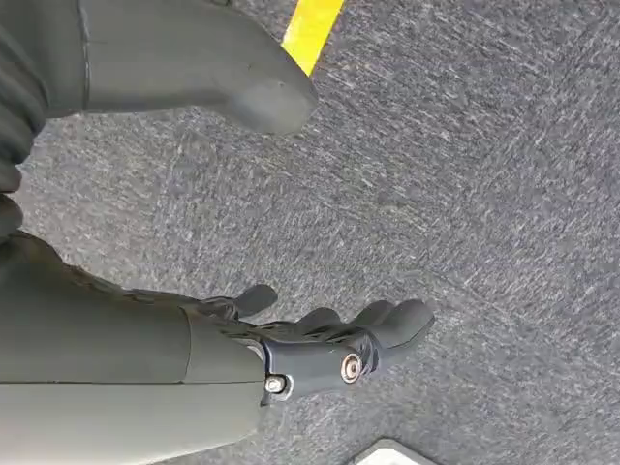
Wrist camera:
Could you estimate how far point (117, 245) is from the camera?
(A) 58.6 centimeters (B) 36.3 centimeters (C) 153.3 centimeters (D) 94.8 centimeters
D
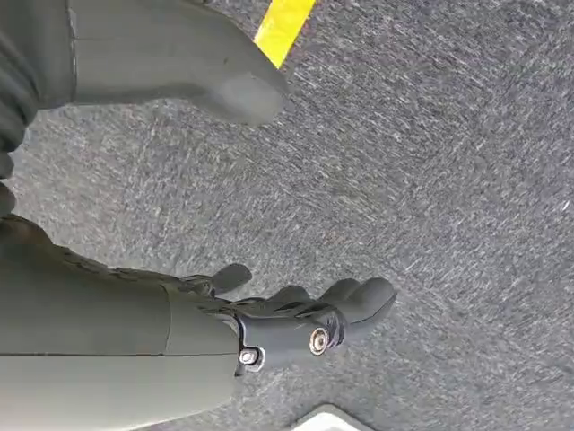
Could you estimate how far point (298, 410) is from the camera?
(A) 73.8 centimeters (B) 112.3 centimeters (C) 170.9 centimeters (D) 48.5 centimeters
B
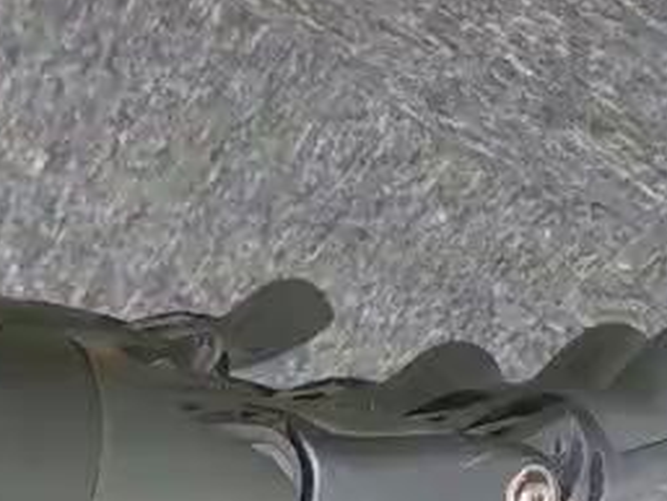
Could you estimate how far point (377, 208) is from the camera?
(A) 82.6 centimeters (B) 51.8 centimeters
A
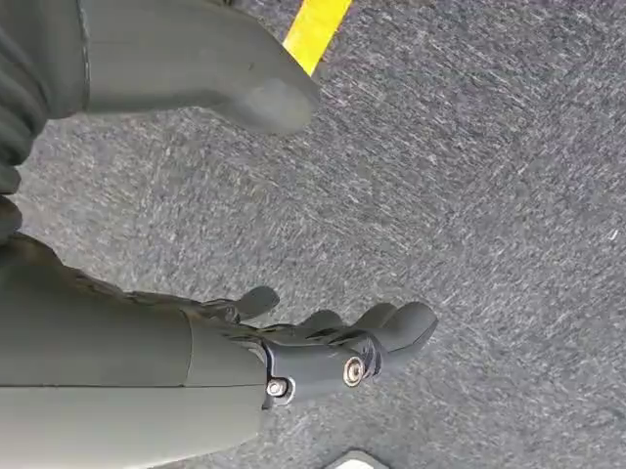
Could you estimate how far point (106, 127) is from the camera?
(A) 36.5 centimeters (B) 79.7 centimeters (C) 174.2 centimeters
B
